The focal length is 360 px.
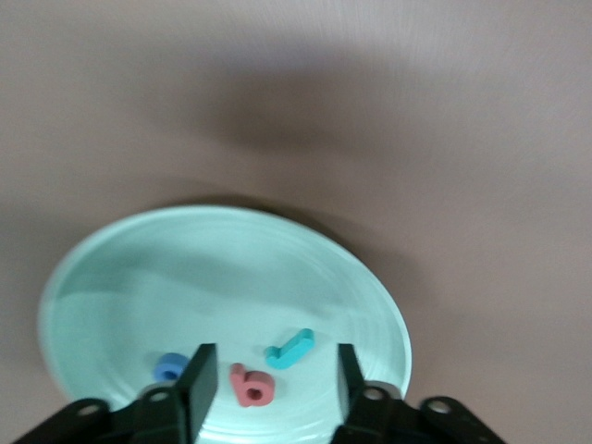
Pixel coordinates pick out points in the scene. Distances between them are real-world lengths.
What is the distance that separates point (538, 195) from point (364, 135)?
0.092 meters

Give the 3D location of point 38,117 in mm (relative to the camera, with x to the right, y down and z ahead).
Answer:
(-121, -50, 165)

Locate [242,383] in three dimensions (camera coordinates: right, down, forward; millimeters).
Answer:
(-35, 99, 225)

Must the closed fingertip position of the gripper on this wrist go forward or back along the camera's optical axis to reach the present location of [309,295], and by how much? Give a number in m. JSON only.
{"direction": "forward", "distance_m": 0.035}

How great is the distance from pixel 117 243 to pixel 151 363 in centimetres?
9.3

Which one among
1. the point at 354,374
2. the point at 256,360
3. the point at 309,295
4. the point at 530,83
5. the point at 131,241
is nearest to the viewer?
the point at 354,374

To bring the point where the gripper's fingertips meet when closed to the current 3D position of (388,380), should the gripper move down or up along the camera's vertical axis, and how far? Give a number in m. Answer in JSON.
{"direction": "down", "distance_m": 0.026}

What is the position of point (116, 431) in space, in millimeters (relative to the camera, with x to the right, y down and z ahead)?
(-54, 60, 104)

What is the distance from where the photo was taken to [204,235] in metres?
0.183

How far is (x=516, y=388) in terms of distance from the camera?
231mm

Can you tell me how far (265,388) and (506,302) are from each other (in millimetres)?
152

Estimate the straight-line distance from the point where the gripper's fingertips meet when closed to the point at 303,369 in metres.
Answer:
0.066

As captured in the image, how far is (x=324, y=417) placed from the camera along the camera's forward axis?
233mm

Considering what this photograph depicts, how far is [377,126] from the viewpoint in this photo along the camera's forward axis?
0.531 ft

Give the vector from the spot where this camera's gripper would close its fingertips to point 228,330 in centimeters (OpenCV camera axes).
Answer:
(-3.2, 0.0, 4.9)

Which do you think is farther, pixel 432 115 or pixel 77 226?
pixel 77 226

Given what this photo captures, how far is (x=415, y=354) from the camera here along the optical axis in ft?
0.728

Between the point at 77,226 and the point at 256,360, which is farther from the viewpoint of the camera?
the point at 256,360

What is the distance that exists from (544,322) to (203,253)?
199mm

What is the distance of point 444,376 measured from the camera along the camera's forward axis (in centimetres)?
22.9

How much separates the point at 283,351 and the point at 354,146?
12.6 cm

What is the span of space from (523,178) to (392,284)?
3.29 inches

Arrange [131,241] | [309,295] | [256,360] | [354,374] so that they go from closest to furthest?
[354,374] < [131,241] < [309,295] < [256,360]

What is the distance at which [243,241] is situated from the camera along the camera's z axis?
18.5 centimetres

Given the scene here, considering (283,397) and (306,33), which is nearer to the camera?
(306,33)

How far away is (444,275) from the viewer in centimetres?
19.5

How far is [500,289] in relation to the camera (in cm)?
19.8
